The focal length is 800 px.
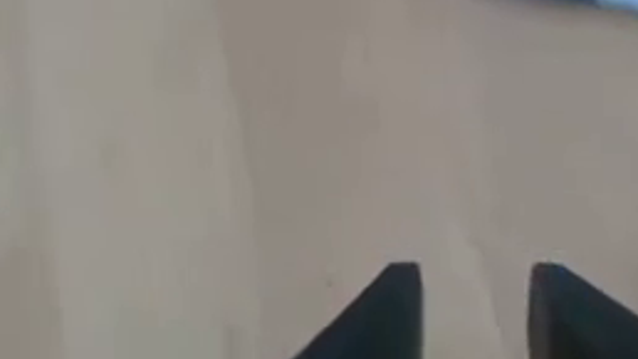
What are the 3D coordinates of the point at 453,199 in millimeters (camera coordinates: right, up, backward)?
(32, -5, -185)

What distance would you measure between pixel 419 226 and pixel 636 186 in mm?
52

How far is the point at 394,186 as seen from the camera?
187 mm

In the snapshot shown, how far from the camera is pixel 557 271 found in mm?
101

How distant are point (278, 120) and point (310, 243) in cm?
3.2

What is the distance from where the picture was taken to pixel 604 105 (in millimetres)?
187

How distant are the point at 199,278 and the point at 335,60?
6.2 centimetres

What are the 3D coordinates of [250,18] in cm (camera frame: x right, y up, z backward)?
(-1.6, 4.1, -20.5)

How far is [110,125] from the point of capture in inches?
7.91

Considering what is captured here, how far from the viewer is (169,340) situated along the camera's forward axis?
183mm

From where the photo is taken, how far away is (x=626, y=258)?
17.6 centimetres

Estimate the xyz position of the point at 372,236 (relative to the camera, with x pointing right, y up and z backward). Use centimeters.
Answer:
(1.3, -1.3, -18.5)

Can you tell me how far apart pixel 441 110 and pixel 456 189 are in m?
0.02

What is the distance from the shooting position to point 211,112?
0.652 feet

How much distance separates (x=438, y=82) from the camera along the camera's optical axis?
0.19 m

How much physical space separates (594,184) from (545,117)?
0.065ft

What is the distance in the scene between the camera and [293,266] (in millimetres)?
185
